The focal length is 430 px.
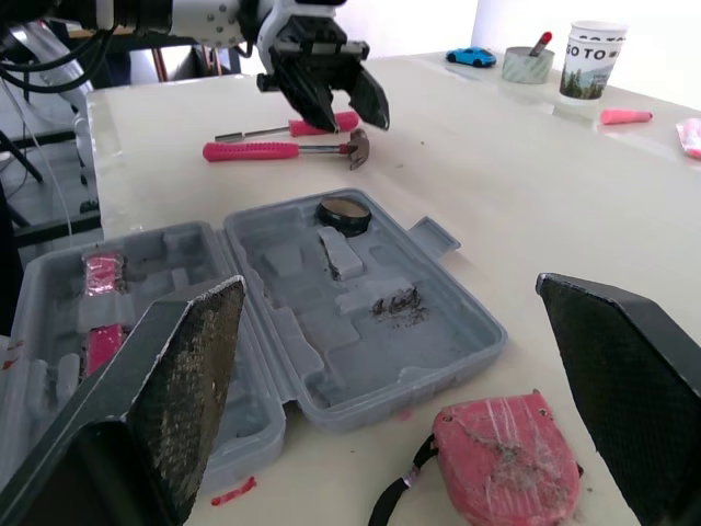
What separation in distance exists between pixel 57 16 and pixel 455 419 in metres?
0.394

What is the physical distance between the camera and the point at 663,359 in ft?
0.202

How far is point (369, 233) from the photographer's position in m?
0.339

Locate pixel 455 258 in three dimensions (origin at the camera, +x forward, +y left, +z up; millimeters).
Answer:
(330, -78, 5)

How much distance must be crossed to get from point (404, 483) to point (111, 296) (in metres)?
0.204

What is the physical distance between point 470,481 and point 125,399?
0.539ft

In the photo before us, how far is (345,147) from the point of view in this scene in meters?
0.454

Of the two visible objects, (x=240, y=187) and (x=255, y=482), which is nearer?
(x=255, y=482)

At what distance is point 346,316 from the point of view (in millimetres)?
272

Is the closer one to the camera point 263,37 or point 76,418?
point 76,418

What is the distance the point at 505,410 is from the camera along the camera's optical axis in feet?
0.670

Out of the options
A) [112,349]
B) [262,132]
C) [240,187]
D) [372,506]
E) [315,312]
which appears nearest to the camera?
[372,506]

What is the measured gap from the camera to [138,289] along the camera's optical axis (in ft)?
0.925

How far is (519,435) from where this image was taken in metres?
0.195

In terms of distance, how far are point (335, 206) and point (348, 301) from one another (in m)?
0.094

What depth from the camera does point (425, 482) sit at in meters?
0.195

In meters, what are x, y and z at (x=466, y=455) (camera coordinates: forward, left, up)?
(0.188, -0.049, -0.085)

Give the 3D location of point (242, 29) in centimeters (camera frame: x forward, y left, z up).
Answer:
(36.0, 9.7, 20.3)

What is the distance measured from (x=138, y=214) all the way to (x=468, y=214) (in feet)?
0.973

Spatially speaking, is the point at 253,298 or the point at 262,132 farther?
the point at 262,132

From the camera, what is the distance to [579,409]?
8.5 cm

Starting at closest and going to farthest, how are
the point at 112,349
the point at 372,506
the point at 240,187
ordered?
the point at 372,506, the point at 112,349, the point at 240,187

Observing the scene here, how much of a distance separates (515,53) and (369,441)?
68.2 centimetres
